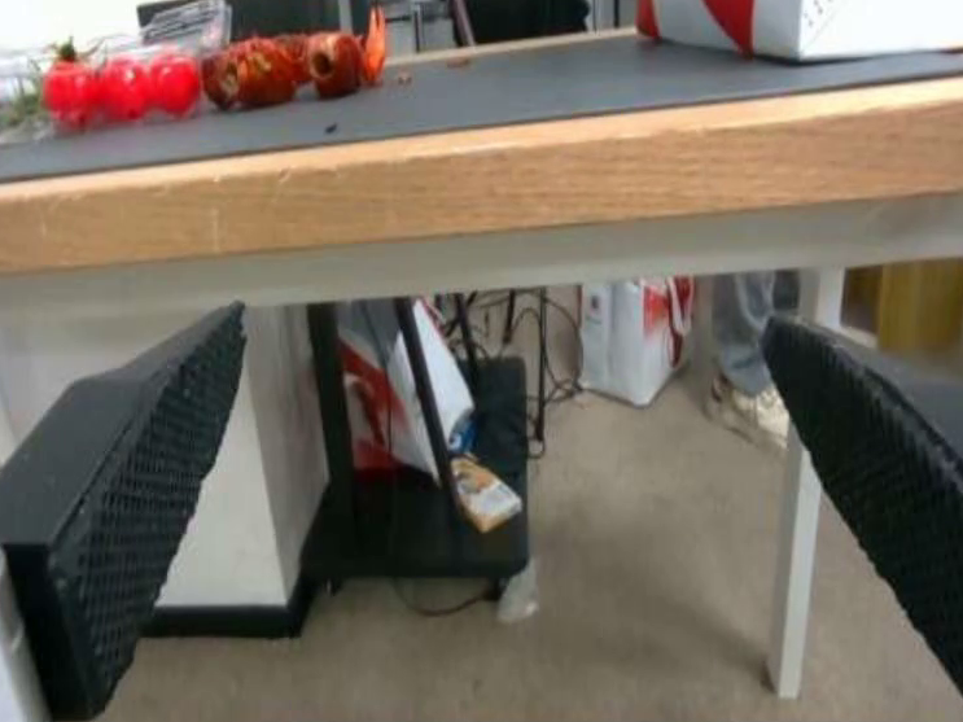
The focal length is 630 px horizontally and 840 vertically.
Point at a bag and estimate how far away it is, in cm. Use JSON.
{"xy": [635, 319], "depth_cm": 158.7}
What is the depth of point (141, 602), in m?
0.085
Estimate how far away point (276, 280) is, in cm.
23.3
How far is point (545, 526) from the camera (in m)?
1.315
